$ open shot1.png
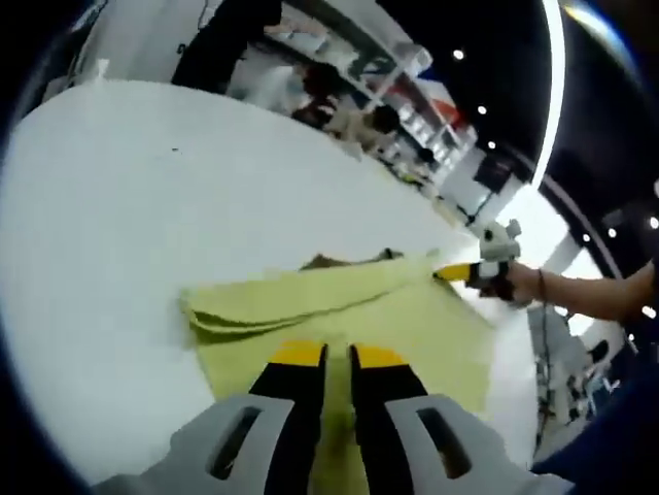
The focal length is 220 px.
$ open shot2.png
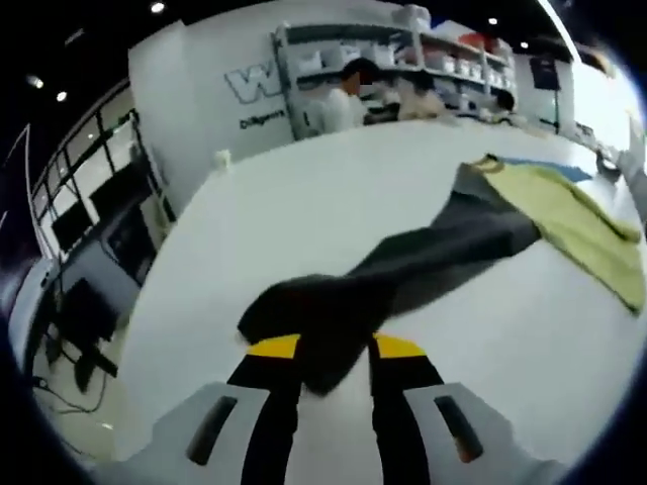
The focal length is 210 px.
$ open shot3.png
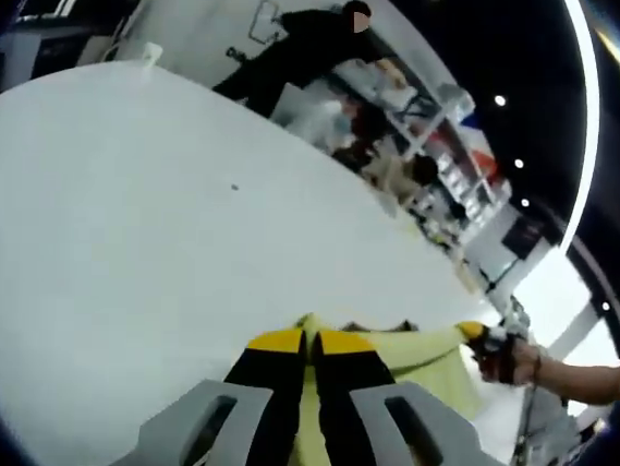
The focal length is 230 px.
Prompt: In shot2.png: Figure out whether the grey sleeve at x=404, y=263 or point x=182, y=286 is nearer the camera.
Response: grey sleeve at x=404, y=263

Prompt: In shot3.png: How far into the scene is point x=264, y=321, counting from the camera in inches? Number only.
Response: 5

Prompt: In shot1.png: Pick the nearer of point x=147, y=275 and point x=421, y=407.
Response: point x=421, y=407

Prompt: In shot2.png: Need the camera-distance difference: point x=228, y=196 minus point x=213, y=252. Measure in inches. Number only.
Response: 7

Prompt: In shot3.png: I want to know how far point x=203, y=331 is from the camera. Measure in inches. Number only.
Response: 4

